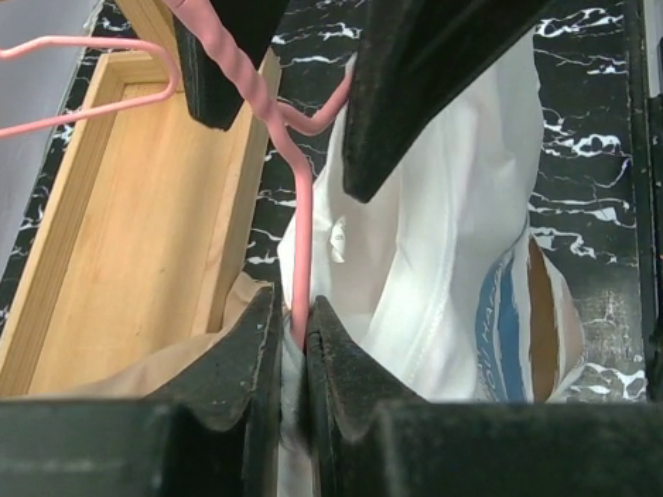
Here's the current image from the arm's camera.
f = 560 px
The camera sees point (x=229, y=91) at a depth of 16.6 cm.
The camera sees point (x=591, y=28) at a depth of 61.3 cm.
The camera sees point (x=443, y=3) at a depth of 12.0 cm.
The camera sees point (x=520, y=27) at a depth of 14.2 cm.
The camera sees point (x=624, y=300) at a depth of 50.1 cm.
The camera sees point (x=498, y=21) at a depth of 13.8 cm.
